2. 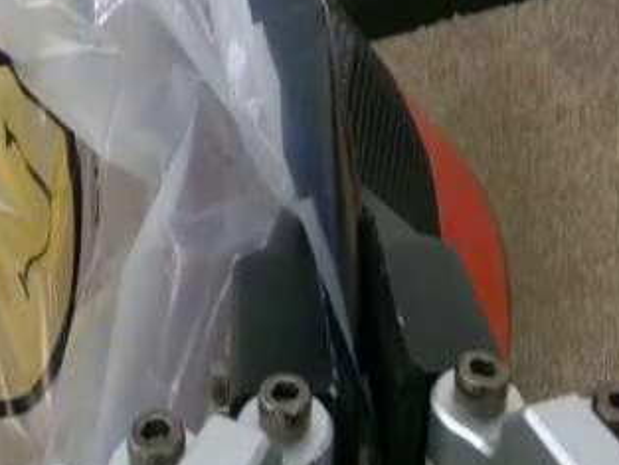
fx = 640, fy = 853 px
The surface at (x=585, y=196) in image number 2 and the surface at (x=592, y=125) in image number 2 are 4.0 centimeters apart.
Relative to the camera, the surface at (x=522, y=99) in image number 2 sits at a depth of 47.6 centimeters.
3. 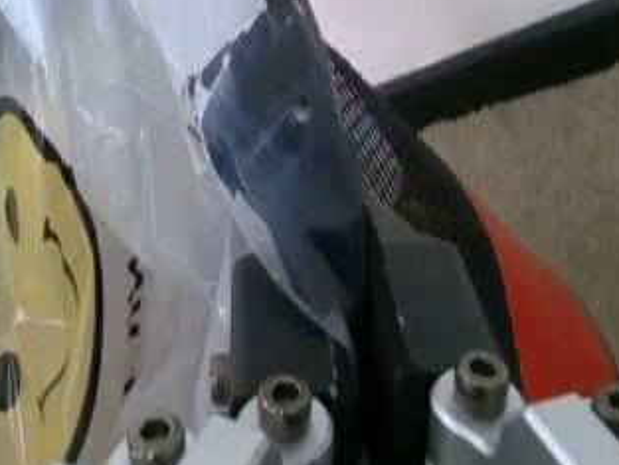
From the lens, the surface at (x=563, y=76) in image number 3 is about 51.3 centimeters away.
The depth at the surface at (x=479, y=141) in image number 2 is 47.8 centimeters.
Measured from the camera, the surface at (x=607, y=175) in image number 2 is 43.9 centimeters away.
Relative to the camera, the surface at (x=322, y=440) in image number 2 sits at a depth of 9.0 centimeters.
